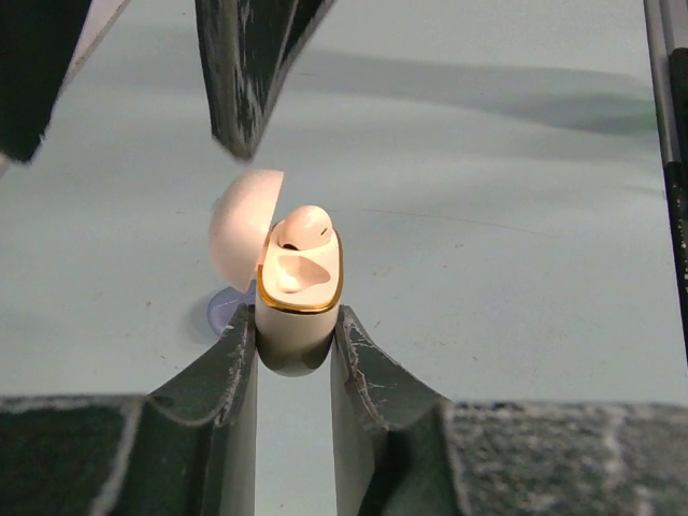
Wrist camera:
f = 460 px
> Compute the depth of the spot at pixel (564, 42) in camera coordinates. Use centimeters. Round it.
58
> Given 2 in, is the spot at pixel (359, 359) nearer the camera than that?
no
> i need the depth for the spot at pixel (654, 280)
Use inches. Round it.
17
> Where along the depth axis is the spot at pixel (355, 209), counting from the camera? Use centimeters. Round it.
47
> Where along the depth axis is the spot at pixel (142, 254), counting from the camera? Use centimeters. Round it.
45
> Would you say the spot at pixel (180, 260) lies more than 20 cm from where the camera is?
yes
